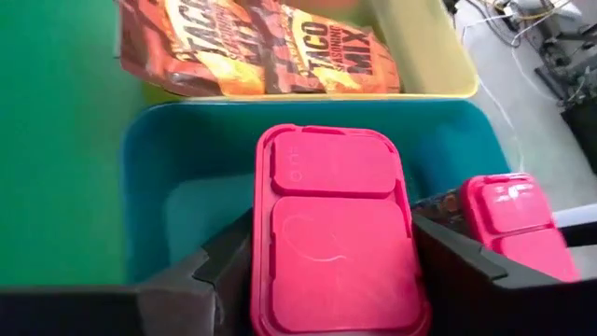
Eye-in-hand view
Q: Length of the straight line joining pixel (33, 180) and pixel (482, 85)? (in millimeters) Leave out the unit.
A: 2065
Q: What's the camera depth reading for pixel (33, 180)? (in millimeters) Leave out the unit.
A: 144
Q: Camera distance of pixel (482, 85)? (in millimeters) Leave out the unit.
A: 1762
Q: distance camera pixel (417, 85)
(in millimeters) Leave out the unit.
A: 213
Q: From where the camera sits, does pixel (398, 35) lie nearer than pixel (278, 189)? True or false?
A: False.
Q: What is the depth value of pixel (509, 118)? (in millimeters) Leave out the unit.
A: 1729
